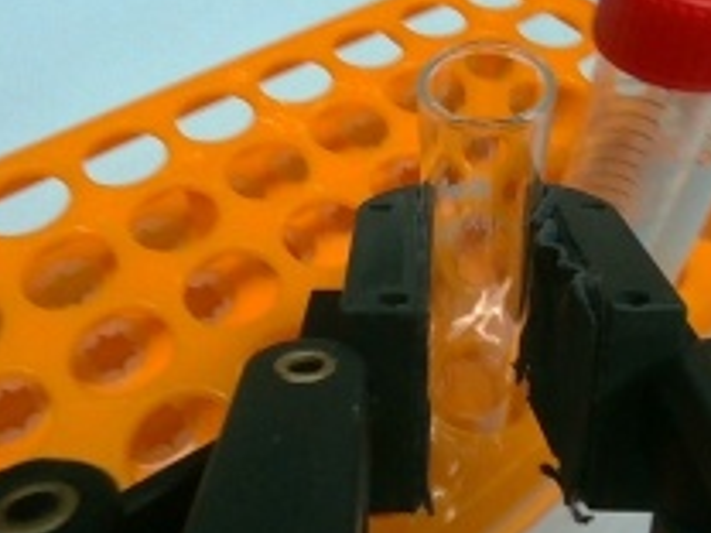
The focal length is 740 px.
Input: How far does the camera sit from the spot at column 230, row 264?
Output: Around 15.1cm
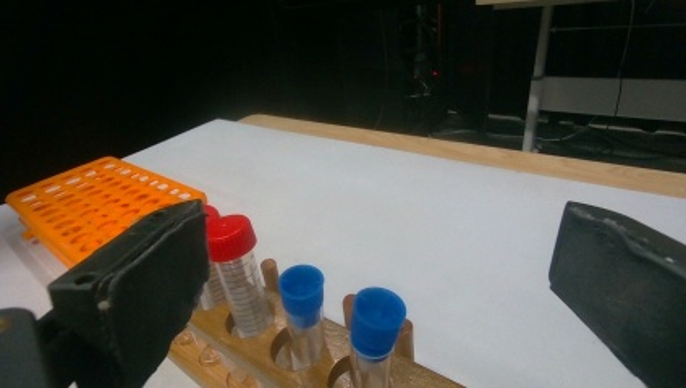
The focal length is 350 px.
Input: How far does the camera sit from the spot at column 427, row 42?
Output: Around 199.2cm
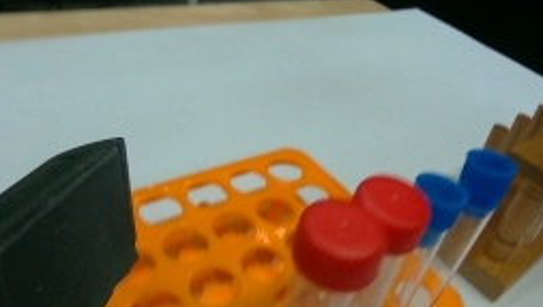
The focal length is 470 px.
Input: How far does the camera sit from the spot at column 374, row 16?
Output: Around 61.8cm
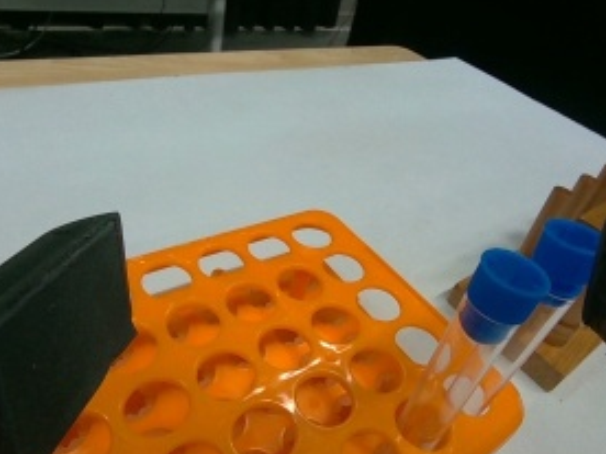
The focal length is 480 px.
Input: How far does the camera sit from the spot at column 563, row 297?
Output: Around 12.2cm
